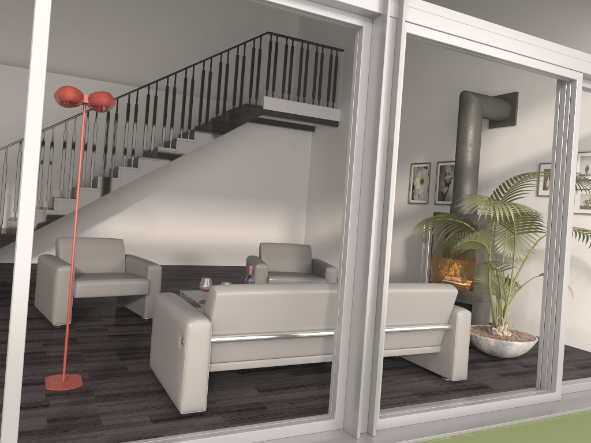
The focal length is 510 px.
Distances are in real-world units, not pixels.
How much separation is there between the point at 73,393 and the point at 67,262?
2209 millimetres

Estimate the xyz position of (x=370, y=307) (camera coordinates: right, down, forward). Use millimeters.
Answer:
(393, 555, 2688)

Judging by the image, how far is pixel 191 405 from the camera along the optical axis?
9.03ft

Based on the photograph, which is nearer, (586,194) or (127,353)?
(127,353)

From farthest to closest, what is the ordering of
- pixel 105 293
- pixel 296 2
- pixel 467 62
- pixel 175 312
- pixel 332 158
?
1. pixel 332 158
2. pixel 467 62
3. pixel 105 293
4. pixel 175 312
5. pixel 296 2

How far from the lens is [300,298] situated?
305 cm

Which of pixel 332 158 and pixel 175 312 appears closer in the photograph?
pixel 175 312

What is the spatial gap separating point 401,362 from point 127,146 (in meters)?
6.20

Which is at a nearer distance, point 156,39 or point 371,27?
point 371,27

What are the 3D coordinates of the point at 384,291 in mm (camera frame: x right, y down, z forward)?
(462, 465, 2665)

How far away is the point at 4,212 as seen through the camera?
779 centimetres

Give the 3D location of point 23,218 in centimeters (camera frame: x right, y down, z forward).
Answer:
(-104, 7, 195)

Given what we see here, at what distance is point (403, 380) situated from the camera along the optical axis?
364 centimetres

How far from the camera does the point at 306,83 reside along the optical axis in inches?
353

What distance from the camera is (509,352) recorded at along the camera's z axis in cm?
434

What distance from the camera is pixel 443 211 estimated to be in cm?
677

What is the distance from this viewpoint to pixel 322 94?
989 cm

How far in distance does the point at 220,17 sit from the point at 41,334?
7825mm

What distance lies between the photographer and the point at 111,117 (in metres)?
8.45

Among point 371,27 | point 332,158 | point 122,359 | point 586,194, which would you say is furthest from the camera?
point 332,158

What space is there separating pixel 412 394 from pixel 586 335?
8.41 ft

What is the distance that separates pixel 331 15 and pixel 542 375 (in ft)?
9.04

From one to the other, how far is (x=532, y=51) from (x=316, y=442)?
2.63m
